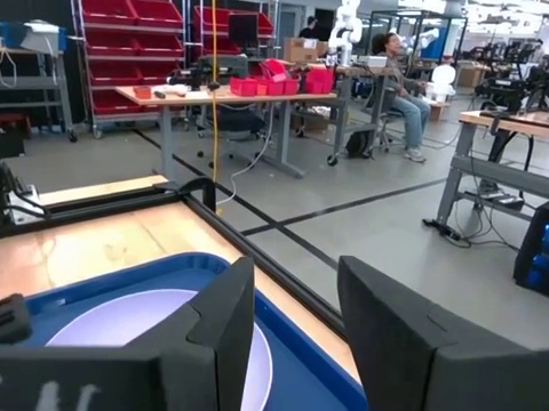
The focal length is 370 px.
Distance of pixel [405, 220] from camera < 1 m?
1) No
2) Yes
1)

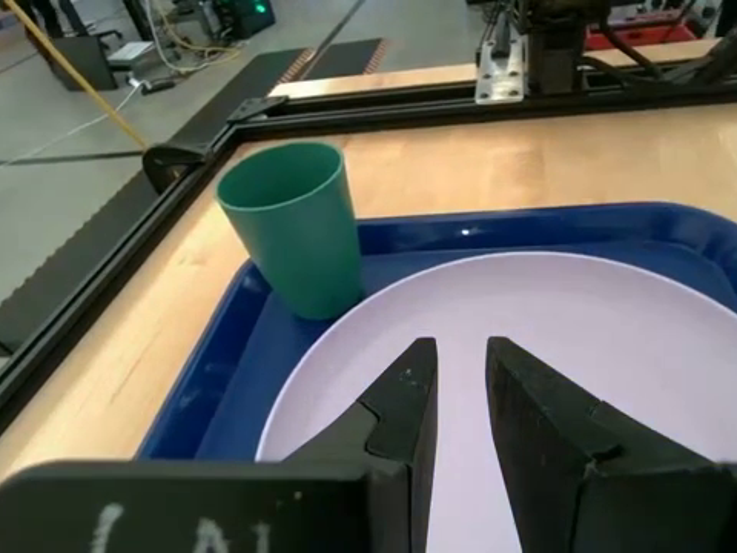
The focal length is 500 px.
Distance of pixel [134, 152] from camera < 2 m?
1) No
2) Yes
1)

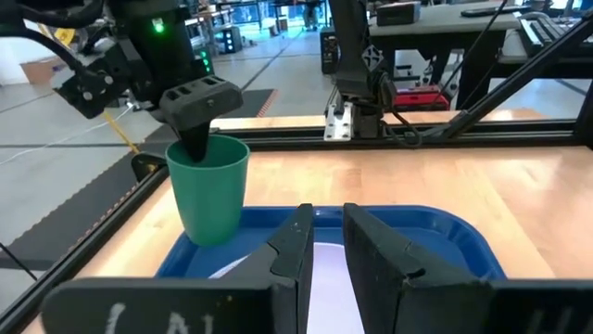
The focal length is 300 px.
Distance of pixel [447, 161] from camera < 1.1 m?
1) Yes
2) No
1)

